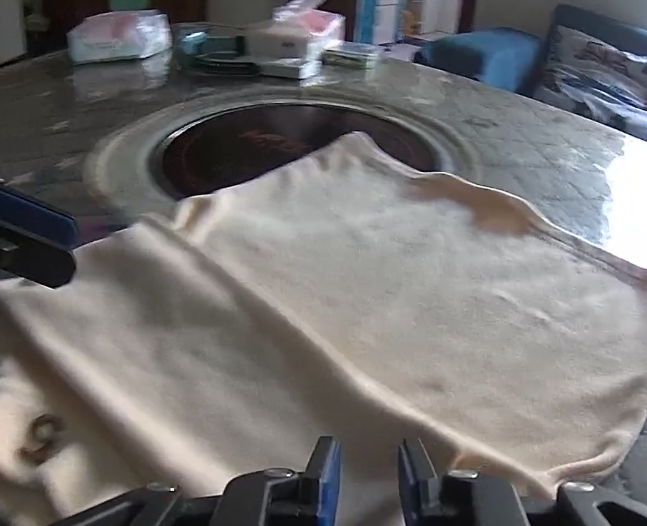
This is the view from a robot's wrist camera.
Q: In this image, is pixel (455, 402) over 10 centimeters away from the camera?
1) No
2) Yes
A: 2)
Q: Next, the distance between pixel (177, 33) and pixel (488, 486).
1) 91.7 centimeters
2) 55.9 centimeters
A: 1)
Q: Does pixel (476, 96) or pixel (220, 139) sit farther from the camera?
1) pixel (476, 96)
2) pixel (220, 139)
A: 1)
Q: Which would the camera see as farther away: pixel (488, 486) or pixel (31, 145)?
1) pixel (31, 145)
2) pixel (488, 486)
A: 1)
Q: nearer the camera? pixel (177, 33) or pixel (237, 115)
1) pixel (237, 115)
2) pixel (177, 33)
A: 1)
Q: Work out how far pixel (31, 145) is from pixel (455, 402).
1) 29.3 centimeters
2) 43.9 centimeters
3) 19.5 centimeters
4) 65.8 centimeters
A: 2)
Q: How much is the distance from pixel (476, 96) to pixel (220, 139)?
1) 142.7 centimeters
2) 31.3 centimeters
3) 66.9 centimeters
4) 14.7 centimeters
A: 2)
